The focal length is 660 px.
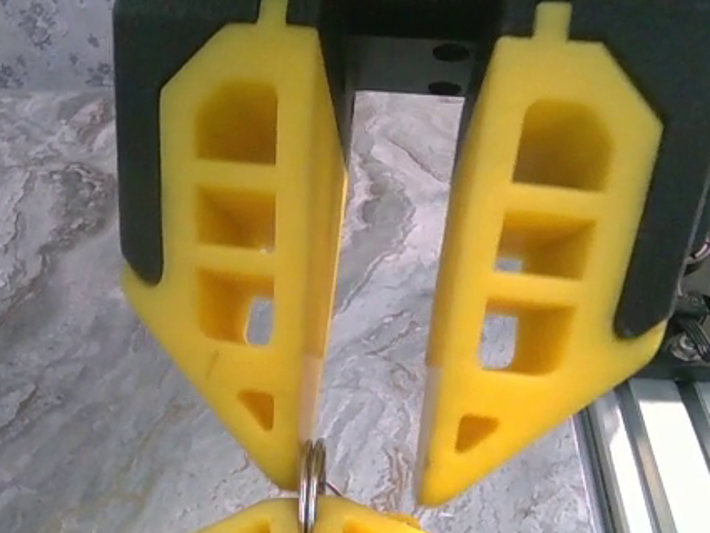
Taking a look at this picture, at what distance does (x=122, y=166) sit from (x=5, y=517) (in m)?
0.26

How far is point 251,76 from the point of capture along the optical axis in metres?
0.08

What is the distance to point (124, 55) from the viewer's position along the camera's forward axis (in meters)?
0.08

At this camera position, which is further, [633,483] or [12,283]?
[12,283]

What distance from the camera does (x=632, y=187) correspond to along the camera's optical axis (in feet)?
0.26

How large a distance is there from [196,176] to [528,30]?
0.04 meters

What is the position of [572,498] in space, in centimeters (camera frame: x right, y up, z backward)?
(9.1, -9.8, -28.0)

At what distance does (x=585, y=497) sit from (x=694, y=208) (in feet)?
0.77

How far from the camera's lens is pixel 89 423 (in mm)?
309

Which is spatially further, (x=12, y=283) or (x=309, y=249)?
(x=12, y=283)

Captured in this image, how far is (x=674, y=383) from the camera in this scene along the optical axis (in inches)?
12.97

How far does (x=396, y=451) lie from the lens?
298 millimetres

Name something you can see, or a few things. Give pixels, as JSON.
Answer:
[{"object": "keyring", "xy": [309, 478]}]

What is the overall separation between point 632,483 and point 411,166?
0.898ft

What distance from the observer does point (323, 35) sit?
0.271 ft

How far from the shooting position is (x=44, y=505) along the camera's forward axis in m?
0.27

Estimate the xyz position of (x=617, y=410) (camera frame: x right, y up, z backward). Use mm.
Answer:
(123, -68, -317)
